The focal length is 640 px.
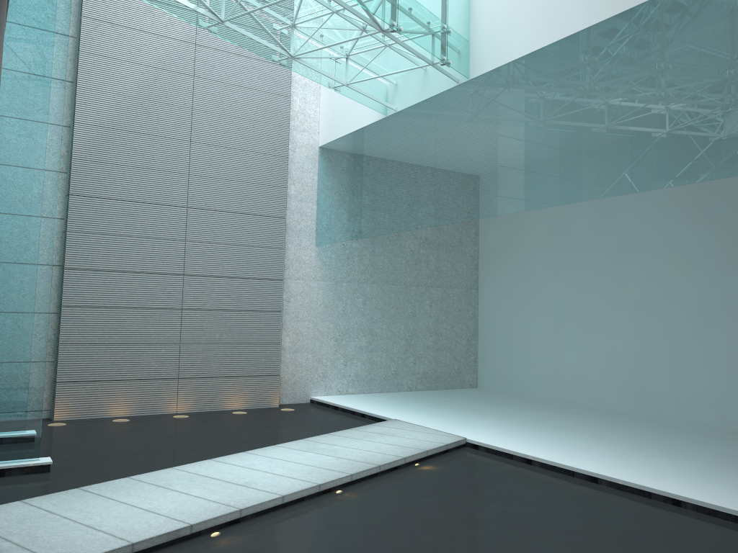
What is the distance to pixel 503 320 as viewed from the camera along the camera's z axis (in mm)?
7550

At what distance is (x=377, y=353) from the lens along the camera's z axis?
7095 mm

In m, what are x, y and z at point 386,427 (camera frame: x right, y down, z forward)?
(0.14, 1.34, 4.93)

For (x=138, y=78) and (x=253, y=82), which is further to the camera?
(x=253, y=82)

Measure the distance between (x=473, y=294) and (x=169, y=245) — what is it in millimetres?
3803

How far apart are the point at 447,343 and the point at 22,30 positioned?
17.9 ft

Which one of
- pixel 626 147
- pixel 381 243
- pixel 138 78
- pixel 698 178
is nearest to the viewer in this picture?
pixel 698 178

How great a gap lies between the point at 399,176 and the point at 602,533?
3.42 metres

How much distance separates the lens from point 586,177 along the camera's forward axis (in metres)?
3.84

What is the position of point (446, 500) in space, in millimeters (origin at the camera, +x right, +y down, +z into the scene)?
(391, 1241, 3224)

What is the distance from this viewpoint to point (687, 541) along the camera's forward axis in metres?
2.71

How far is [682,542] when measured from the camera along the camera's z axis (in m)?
2.69

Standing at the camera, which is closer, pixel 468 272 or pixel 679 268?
pixel 679 268

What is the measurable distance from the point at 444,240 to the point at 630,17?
4266 mm

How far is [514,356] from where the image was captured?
735 centimetres

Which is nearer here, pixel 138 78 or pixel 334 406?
pixel 138 78

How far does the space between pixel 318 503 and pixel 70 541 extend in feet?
3.76

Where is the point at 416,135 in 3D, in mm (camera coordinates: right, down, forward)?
(396, -997, 5363)

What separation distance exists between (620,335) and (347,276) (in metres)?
2.83

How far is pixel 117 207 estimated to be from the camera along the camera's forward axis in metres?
5.54

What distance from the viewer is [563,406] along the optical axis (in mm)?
6356

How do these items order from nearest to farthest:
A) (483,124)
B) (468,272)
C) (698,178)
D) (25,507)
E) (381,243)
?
1. (25,507)
2. (698,178)
3. (483,124)
4. (381,243)
5. (468,272)

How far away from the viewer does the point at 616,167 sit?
3664 millimetres
